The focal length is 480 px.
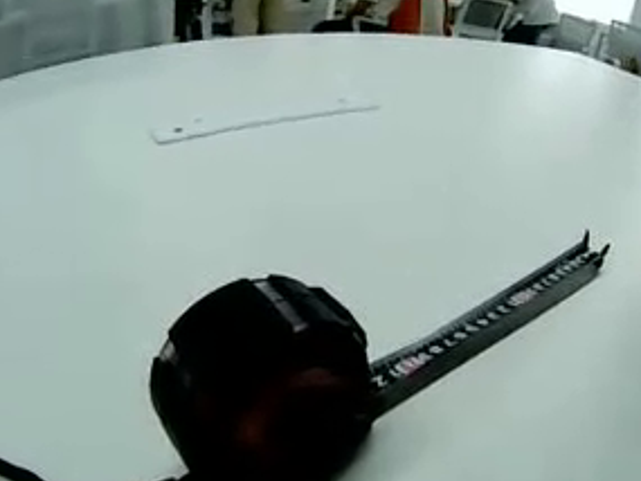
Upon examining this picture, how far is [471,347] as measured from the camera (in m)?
0.251

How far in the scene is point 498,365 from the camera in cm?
24.3

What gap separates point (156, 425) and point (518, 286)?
0.232 metres

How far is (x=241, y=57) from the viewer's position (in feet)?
2.680

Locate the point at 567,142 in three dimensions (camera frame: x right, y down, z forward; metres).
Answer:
(0.305, -0.128, 0.532)

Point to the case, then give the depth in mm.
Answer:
(264, 389), 150 mm

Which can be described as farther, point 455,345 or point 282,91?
point 282,91

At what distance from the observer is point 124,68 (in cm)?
78.2

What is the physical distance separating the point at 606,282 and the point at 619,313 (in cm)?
3.5

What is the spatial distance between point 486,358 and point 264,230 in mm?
184

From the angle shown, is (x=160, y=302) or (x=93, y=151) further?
(x=93, y=151)

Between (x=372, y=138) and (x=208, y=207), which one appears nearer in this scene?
(x=208, y=207)

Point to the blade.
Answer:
(493, 315)

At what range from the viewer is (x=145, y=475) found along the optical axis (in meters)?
0.192

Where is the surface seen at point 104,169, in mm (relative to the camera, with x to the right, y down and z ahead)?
(-220, -70, 441)

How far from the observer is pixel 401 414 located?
0.219 m

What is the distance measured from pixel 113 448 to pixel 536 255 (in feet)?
1.003

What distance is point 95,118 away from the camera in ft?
1.861

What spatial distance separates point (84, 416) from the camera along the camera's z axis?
216mm
